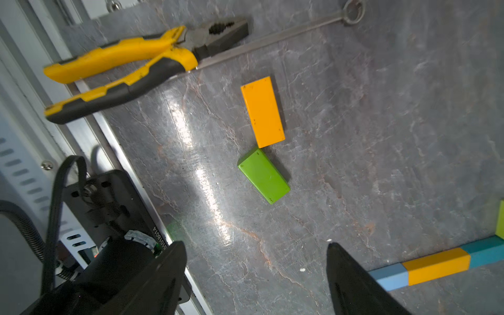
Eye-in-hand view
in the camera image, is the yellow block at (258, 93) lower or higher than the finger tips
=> Higher.
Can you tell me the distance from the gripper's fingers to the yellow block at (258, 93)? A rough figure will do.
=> 5 inches.
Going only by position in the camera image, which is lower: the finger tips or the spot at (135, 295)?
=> The spot at (135, 295).
